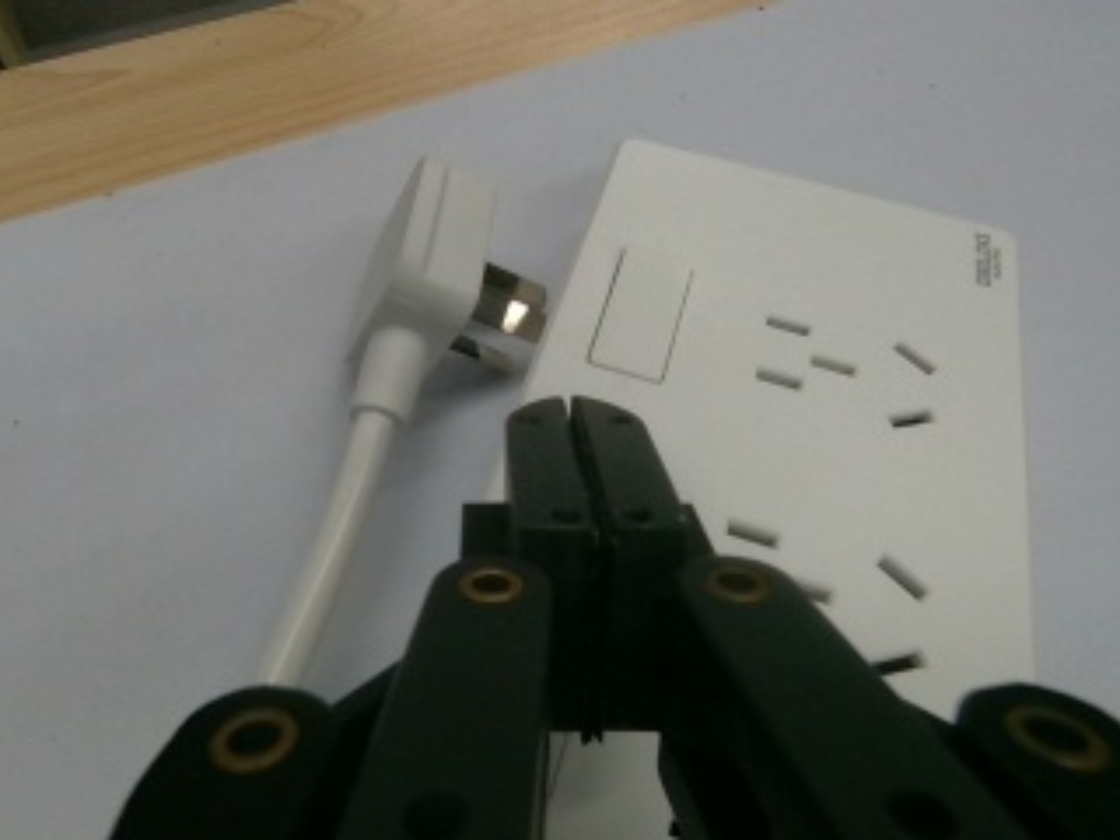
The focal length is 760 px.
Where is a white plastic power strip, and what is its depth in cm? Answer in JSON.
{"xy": [785, 313], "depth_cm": 14.2}
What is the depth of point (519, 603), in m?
0.068
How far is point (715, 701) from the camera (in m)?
0.063
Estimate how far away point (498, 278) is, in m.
0.160
